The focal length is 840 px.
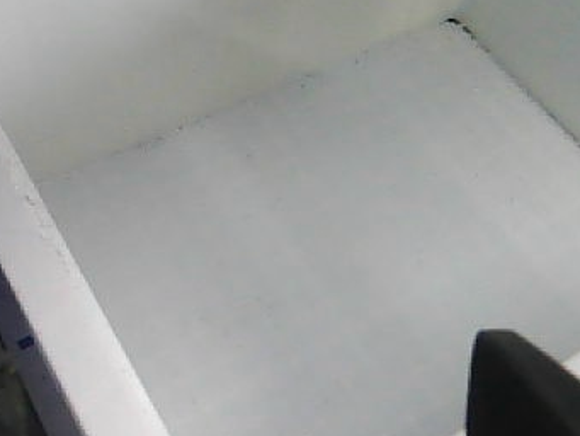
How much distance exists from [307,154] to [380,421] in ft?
0.566

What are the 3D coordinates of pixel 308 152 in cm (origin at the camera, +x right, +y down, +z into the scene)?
(1.1, -4.1, 52.8)

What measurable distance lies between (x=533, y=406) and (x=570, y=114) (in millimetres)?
488

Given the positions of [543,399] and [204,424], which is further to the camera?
[204,424]

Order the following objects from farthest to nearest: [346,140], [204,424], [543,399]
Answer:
[346,140], [204,424], [543,399]

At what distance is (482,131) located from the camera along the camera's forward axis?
55.3 centimetres

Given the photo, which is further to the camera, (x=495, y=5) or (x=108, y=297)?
(x=495, y=5)

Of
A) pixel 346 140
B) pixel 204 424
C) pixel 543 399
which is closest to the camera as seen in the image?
pixel 543 399

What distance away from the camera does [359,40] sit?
558 mm

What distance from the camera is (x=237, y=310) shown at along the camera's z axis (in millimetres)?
463

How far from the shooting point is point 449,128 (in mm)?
551

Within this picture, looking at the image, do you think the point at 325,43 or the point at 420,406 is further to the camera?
the point at 325,43

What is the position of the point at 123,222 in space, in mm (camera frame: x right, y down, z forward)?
(-97, 3, 483)

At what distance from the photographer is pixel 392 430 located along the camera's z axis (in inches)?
17.14

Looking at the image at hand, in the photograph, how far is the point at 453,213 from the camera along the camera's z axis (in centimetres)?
51.5

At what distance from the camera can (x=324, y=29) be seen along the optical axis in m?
0.524

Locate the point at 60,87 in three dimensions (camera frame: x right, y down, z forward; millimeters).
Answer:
(-118, -67, 426)

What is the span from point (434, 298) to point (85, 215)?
0.204m

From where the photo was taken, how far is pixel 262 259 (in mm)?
483

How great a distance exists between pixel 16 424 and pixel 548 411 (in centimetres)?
6.9

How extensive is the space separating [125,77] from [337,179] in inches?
5.79

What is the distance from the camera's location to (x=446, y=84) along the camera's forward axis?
0.572m

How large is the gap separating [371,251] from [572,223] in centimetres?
12.5
